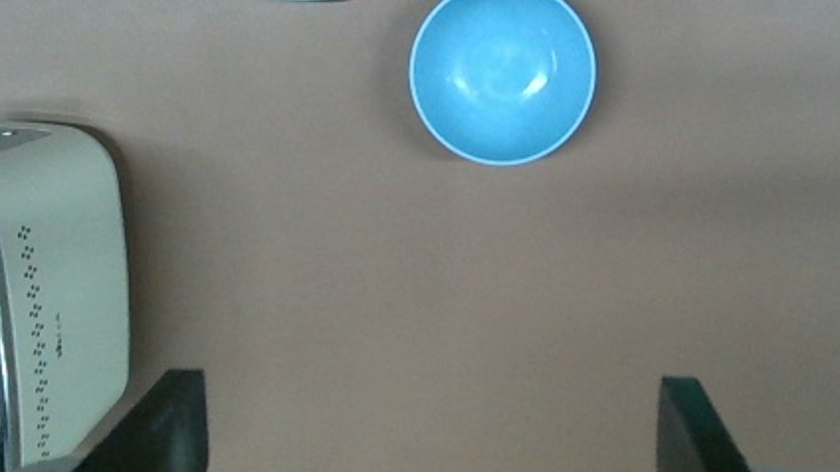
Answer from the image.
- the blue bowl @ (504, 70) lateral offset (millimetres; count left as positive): -27
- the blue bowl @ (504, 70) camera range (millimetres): 596
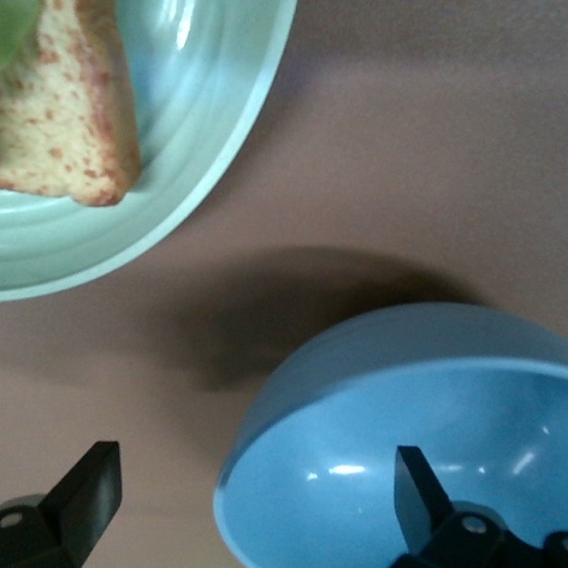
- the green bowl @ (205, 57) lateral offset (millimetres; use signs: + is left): +9
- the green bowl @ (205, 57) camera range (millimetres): 110
